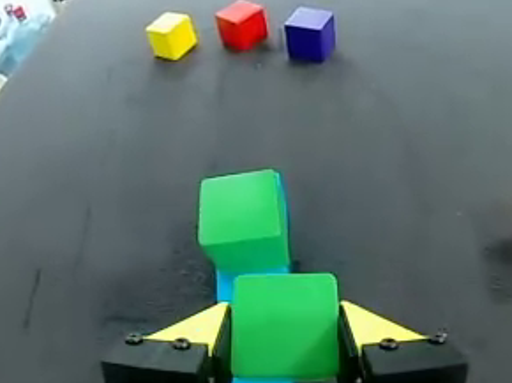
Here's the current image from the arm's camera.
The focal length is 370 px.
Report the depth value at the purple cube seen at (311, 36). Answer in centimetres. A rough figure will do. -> 27 cm.
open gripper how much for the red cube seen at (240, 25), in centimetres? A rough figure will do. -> 4 cm.
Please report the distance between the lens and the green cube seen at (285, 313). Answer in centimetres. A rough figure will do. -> 10 cm.
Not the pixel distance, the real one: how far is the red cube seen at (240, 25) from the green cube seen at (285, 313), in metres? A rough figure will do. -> 0.25 m.
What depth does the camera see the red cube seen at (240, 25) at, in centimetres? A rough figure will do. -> 29 cm.
